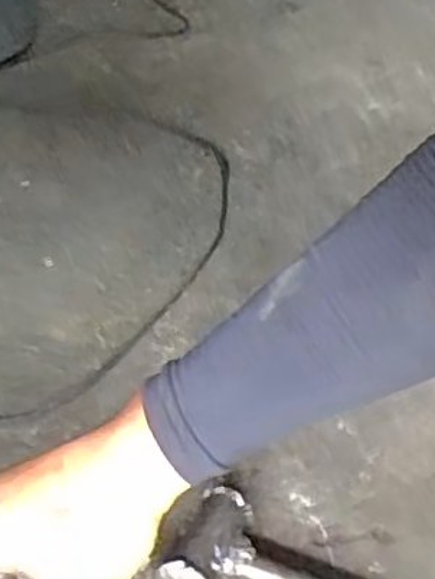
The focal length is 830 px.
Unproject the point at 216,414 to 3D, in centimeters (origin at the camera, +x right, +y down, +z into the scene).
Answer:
(0.0, 5.9, 39.1)

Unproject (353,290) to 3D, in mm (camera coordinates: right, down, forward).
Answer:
(63, 1, 395)

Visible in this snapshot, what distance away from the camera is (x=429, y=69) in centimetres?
186.8

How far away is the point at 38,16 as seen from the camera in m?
1.715

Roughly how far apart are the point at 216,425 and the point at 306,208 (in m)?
0.866

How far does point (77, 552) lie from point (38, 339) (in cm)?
52.8

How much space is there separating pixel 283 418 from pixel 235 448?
2.7cm

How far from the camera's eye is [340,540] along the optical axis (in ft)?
2.201

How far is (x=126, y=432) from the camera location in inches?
16.10

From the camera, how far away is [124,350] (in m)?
0.891

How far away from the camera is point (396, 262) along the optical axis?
392mm

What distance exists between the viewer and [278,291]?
0.409m

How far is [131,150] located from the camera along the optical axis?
1.363 metres

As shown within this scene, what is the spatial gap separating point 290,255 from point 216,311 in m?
0.195

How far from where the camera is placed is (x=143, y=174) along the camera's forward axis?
1332 mm

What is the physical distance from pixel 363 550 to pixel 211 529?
5.34 inches

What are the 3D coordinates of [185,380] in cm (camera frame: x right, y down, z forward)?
(-1.6, 4.5, 40.0)

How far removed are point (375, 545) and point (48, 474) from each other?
360 mm
